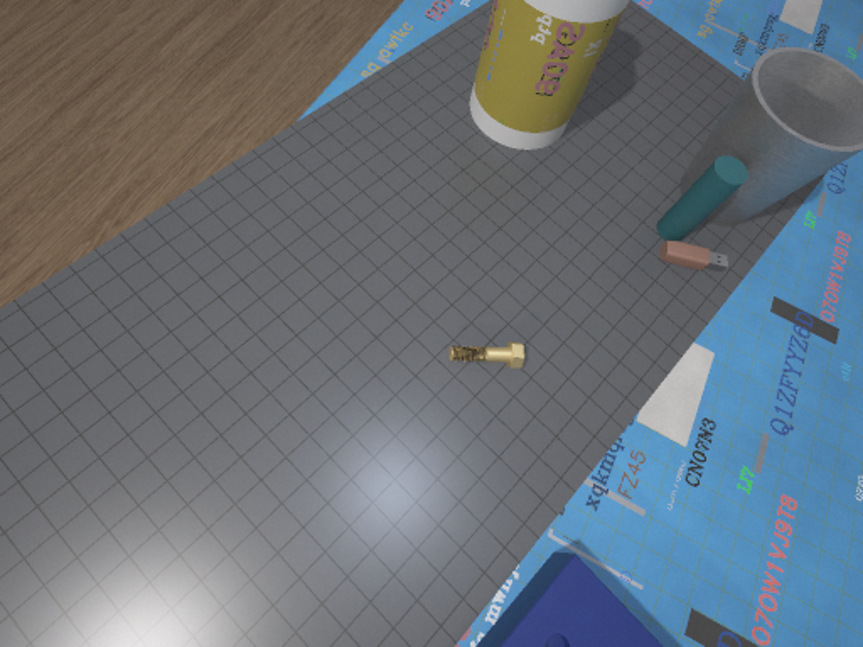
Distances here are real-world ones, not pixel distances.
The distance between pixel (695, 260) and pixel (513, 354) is 13.1 centimeters.
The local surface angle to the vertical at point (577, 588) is 90 deg.
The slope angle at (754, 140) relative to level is 83 deg.
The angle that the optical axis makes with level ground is 66 deg.
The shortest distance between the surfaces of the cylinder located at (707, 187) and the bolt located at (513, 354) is 12.3 centimeters.
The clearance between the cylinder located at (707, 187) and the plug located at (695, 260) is 0.5 centimeters.
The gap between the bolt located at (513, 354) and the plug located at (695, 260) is 10.9 centimeters.
